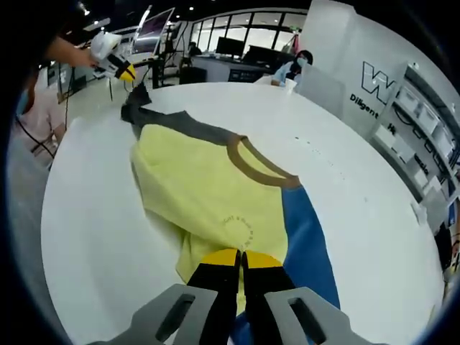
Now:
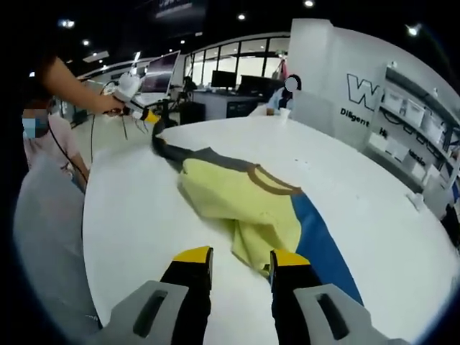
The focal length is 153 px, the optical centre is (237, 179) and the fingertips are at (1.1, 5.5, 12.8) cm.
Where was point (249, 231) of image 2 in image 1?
[199, 248]
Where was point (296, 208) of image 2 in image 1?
[286, 208]
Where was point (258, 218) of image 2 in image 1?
[220, 229]
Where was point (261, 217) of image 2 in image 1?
[228, 226]
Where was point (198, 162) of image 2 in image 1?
[159, 130]
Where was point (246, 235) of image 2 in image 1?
[194, 251]
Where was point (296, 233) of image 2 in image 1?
[281, 254]
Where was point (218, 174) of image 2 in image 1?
[184, 148]
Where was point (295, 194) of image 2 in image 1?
[288, 186]
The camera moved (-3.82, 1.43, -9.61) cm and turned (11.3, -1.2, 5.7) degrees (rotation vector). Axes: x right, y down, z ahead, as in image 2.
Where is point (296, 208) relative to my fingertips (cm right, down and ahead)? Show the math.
Match in image 1: (286, 208)
Lens distortion: small
Without the rotation = (286, 208) rotated by (-11.3, 1.2, -5.7) degrees = (297, 236)
Shift in y = 236 - 208 = 28 px
Pixels from centre = 236 - 179 = 57 px
Depth = (focal length · move down - pixels from centre · move ahead) / shift = (153 · 1.43 - 57 · (-9.61)) / 28 = (218.79 - (-547.77)) / 28 = 766.56 / 28 = 27.4 cm
Right of the camera ≈ 11.3 cm
Down from the camera ≈ 5.5 cm
From the fingertips = (right, down, depth) - fingertips = (11.3, 5.5, 27.4) - (1.1, 5.5, 12.8) = (10.2, 0.0, 14.6) cm
Is that point where the fingertips would close? no
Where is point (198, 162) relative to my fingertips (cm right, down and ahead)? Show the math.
Match in image 1: (159, 130)
Lens distortion: too large to triangulate
Depth ≈ 31.2 cm
Right of the camera ≈ -8.4 cm
Down from the camera ≈ -3.5 cm
From the fingertips = (right, down, depth) - fingertips = (-8.4, -3.5, 31.2) - (1.1, 5.5, 12.8) = (-9.5, -9.0, 18.4) cm
Is that point where the fingertips would close? no
